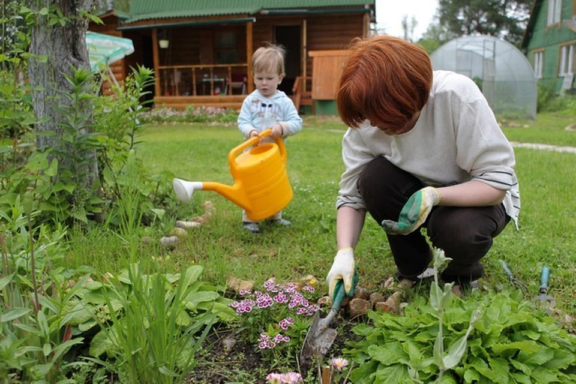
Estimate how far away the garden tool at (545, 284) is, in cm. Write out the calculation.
Opposite edges: (543, 266), (550, 310)
Physical size across the view ≈ 15.7 cm
Size in the image = √((550 - 543)² + (310 - 266)²) = 45 px
Focal length ≈ 540 px
Depth = focal length × physical size / size in the image = 540 × 15.7 / 45 = 188.4 cm
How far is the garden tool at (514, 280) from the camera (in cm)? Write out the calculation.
Opposite edges: (499, 260), (528, 293)
Physical size across the view ≈ 17.3 cm
Size in the image = √((528 - 499)² + (293 - 260)²) = 44 px
Depth = focal length × physical size / size in the image = 540 × 17.3 / 44 = 212.3 cm
